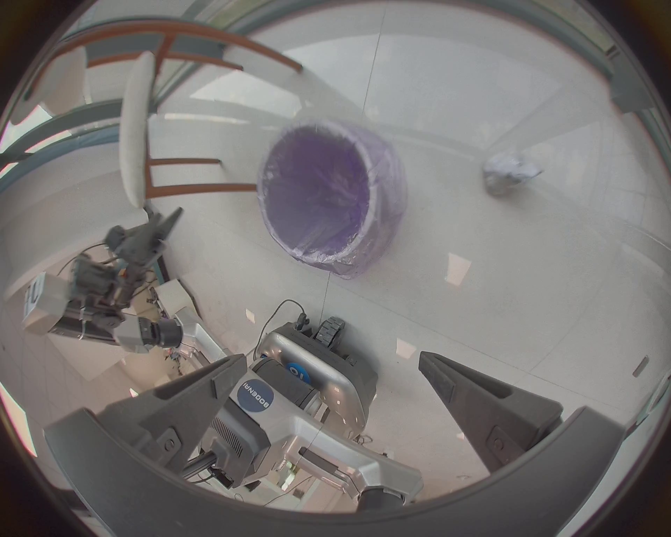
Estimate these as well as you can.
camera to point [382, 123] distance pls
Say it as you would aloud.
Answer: Thirty-seven centimetres
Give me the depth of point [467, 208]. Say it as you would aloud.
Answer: Thirty-five centimetres
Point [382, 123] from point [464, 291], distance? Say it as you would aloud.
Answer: Forty-nine centimetres
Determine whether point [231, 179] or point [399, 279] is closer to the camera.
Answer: Point [399, 279]
